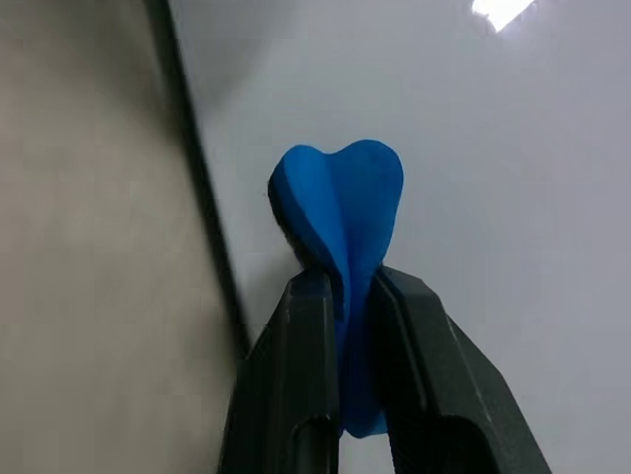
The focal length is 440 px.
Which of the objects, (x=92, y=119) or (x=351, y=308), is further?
(x=92, y=119)

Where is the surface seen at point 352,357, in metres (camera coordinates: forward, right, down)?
(0.087, 0.007, 0.024)

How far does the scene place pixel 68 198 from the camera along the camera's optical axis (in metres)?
0.12

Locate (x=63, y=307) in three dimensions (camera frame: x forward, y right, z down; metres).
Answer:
(0.104, -0.061, 0.017)

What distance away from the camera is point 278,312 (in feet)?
0.24

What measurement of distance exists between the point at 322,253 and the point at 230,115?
83 mm

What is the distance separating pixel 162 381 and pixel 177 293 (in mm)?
27

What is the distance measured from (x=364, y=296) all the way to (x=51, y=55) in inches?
4.62

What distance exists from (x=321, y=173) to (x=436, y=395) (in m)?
0.06

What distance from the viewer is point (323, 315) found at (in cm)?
7.2

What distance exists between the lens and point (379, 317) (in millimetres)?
82

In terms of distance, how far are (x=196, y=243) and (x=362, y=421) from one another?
0.293 ft

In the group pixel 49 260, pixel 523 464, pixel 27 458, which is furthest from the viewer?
pixel 49 260

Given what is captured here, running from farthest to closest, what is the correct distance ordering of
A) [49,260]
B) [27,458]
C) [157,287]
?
[157,287] → [49,260] → [27,458]

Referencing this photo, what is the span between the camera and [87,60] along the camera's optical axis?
13.9 cm

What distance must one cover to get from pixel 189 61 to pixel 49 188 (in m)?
0.08

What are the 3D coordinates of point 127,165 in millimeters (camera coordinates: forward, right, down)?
(138, -60, -23)

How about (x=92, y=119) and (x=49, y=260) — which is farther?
(x=92, y=119)

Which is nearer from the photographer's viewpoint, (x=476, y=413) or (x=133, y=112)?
(x=476, y=413)

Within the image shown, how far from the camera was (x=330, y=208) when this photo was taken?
99 millimetres

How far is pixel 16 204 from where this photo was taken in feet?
0.34

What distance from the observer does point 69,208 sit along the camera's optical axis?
115mm

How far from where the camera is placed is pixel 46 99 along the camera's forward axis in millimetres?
120
